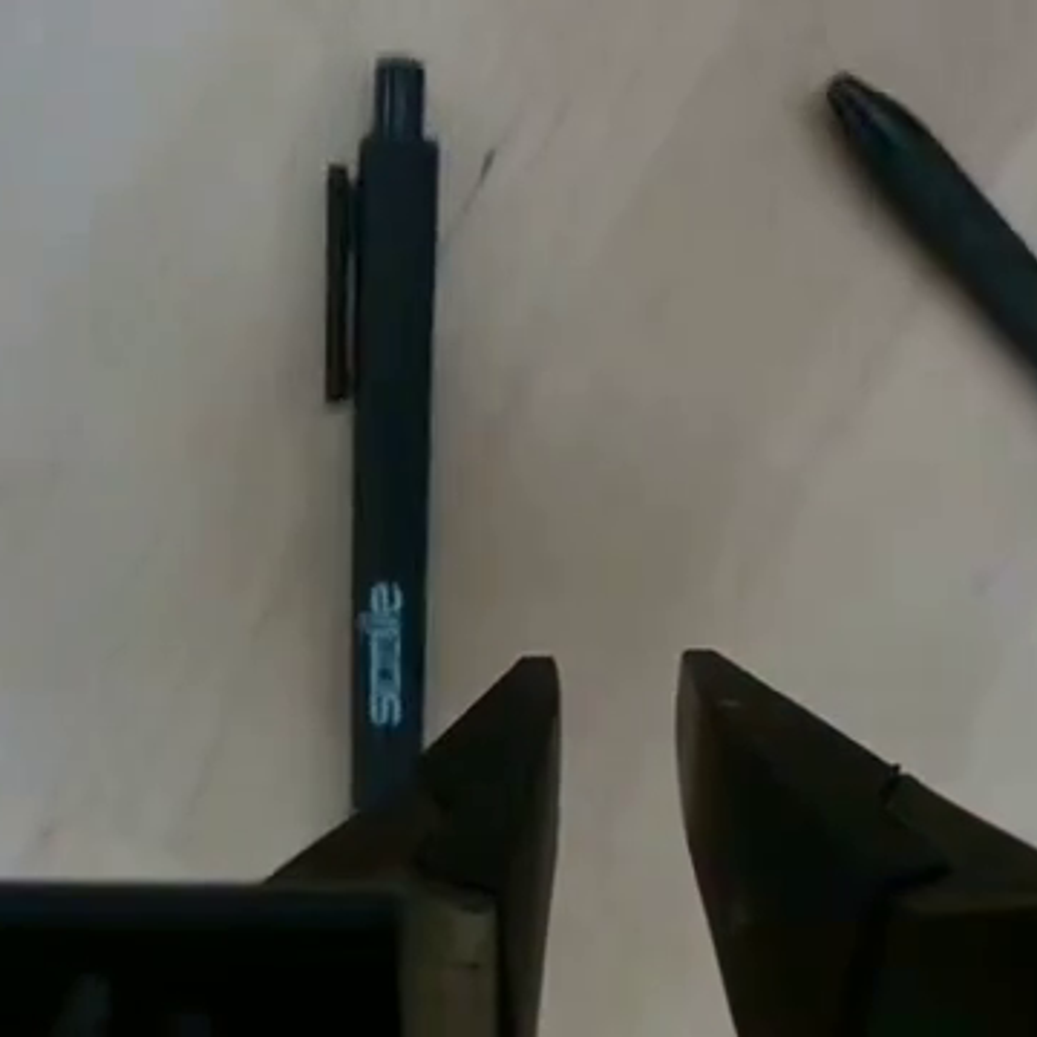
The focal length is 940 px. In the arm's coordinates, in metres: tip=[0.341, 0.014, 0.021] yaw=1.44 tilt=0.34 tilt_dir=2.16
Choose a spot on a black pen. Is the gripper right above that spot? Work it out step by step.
Black pen: at (390, 433)
Spot straight below the gripper: (526, 628)
Offset right in the image: about -0.020 m
Offset up in the image: about 0.030 m
Image right, in the arm's axes = (cos(yaw), sin(yaw)) = (cos(1.44), sin(1.44)) = (0.130, 0.991)
Image up, in the arm's axes = (-sin(yaw), cos(yaw)) = (-0.991, 0.130)
Move = offset right * image right + offset up * image up = -0.020 * (0.130, 0.991) + 0.030 * (-0.991, 0.130) = (-0.032, -0.016) m
Goal = tip + move = (0.341, 0.014) + (-0.032, -0.016) = (0.309, -0.002) m
Distance to move = sqrt((-0.032)^2 + (-0.016)^2) = 0.036 m
Lined up (within 0.02 m)? 0.036 >= 0.02, so no
